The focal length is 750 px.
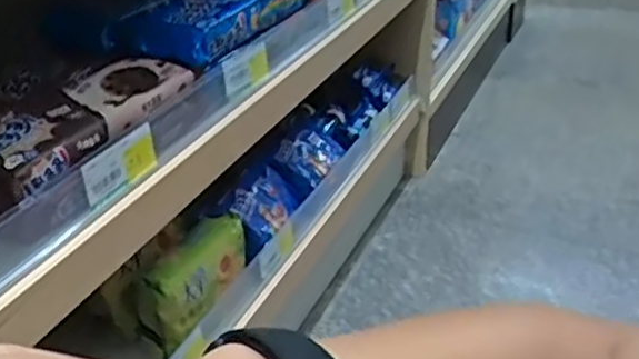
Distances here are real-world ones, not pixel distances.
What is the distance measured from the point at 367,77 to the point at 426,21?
183mm

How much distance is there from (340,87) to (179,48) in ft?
1.808

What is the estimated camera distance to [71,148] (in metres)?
0.508

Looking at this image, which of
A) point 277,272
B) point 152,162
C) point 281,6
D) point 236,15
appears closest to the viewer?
point 152,162

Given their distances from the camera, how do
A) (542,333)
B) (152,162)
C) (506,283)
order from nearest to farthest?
(542,333), (152,162), (506,283)

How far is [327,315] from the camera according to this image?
1.066 m

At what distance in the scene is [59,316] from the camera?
0.511m

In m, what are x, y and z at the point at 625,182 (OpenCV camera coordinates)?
(0.570, 0.006, 1.394)

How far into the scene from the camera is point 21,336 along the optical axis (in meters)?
0.484

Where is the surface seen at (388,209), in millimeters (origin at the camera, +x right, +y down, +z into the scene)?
(126, 55, 1362)

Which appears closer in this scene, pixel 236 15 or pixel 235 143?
pixel 236 15

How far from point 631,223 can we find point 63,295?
3.192 feet

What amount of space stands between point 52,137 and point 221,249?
282mm

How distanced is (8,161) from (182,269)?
0.824 ft

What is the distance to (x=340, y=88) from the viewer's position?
1162 mm

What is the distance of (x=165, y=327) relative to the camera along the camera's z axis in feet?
2.303

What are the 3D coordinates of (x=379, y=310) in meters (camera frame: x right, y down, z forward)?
(0.084, 0.184, 1.047)

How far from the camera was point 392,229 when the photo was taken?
126.4cm

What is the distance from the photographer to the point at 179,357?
0.703m

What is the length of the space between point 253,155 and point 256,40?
0.247m

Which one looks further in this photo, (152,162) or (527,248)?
(527,248)

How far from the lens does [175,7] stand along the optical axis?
0.687 meters

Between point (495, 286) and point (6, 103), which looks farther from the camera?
point (495, 286)
